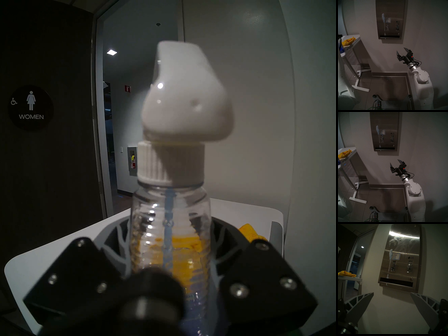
Query: From the camera's viewpoint, is the bottle seen at (170,211) closer in than the WOMEN sign seen at (31,107)?
Result: yep
Query: which one is more distant the spot at (138,122) or the spot at (17,141)
Result: the spot at (138,122)
Query: Figure out whether the spot at (132,87) or the spot at (317,136) is nearer the camera.
Result: the spot at (317,136)
Query: Guess how far the spot at (239,173) is from the lens.
Result: 65 centimeters
